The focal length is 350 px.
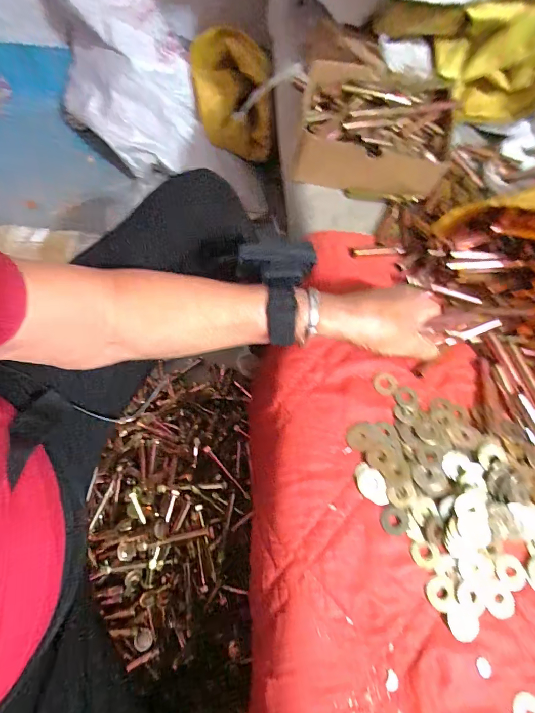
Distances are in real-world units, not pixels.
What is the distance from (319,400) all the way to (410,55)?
516 millimetres

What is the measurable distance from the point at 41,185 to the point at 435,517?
1.34 meters

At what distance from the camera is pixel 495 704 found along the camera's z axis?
274mm

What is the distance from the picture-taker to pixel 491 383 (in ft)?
1.19

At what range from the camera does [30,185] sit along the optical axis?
43.49 inches

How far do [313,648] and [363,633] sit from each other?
42 mm

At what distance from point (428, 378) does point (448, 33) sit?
0.48m

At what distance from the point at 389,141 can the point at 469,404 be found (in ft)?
1.08

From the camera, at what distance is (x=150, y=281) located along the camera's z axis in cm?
28.1

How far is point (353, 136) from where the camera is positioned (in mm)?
432

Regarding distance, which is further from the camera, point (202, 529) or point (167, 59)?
point (167, 59)

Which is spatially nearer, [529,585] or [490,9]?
[529,585]

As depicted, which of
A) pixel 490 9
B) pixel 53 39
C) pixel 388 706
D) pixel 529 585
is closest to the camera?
pixel 388 706

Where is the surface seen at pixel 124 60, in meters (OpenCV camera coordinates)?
(-0.330, -0.683, 0.808)

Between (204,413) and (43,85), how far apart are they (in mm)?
1044

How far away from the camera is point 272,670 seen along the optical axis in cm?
28.6

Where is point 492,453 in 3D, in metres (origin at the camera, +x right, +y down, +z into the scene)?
(0.210, 0.090, 0.329)

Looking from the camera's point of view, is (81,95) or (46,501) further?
(81,95)

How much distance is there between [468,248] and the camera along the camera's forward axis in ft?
1.27

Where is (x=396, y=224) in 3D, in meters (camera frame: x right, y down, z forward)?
(0.167, -0.172, 0.458)

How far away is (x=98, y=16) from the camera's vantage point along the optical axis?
0.77 meters

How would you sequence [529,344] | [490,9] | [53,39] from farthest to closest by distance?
[53,39]
[490,9]
[529,344]

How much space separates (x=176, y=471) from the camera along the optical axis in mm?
564
